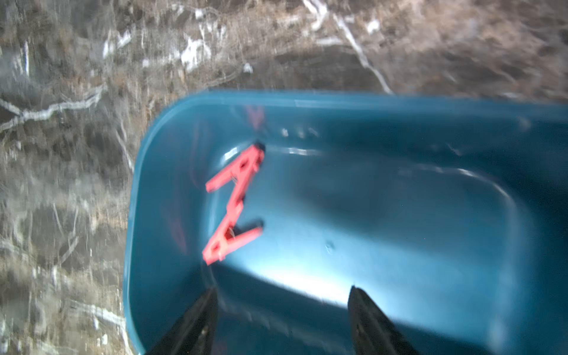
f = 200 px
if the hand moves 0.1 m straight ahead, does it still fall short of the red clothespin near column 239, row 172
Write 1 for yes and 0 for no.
0
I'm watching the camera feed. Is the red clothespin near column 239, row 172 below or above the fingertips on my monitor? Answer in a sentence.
The red clothespin near column 239, row 172 appears above the fingertips in the 2D image.
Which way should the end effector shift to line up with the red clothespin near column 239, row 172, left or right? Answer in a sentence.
The lateral correction needed for the red clothespin near column 239, row 172 is to the left.
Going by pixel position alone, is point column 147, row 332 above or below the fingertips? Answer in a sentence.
Point column 147, row 332 appears below the fingertips in the camera image.
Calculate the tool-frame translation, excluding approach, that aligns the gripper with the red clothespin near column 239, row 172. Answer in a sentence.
The alignment correction needed for the red clothespin near column 239, row 172 in the end effector's frame is 0.034 m left and 0.023 m up.
